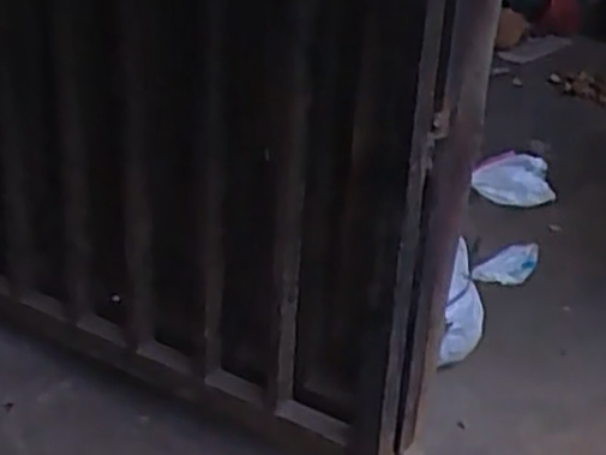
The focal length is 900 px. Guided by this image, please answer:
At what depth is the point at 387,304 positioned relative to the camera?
0.804 metres

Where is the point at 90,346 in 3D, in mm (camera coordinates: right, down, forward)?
(-249, 140, 1065)

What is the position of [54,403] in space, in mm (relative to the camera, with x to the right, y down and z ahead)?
(-295, 210, 1077)

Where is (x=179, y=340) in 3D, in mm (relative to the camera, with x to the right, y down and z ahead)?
(-143, 130, 1043)

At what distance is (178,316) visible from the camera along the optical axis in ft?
3.383

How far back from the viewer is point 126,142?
0.993 meters

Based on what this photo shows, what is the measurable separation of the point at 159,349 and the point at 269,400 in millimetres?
158

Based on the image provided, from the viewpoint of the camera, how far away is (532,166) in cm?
108.3

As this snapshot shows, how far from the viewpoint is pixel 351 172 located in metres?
0.879

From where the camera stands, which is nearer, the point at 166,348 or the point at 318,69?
the point at 318,69

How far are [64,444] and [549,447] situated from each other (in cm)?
58.8

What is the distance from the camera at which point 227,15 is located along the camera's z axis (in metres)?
0.892

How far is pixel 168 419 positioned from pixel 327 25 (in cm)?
50.0

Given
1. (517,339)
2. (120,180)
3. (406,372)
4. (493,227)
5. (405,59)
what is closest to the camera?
(405,59)

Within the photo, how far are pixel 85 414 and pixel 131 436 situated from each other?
6.4 centimetres

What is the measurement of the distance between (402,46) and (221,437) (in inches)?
20.18

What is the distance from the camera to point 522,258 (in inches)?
47.62

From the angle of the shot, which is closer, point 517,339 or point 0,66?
point 0,66

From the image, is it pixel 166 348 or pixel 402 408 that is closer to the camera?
pixel 402 408

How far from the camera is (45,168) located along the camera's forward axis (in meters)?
1.073

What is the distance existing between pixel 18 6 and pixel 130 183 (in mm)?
224

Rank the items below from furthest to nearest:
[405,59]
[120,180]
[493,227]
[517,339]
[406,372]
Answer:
[493,227] → [517,339] → [120,180] → [406,372] → [405,59]

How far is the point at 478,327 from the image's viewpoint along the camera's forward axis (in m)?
1.240
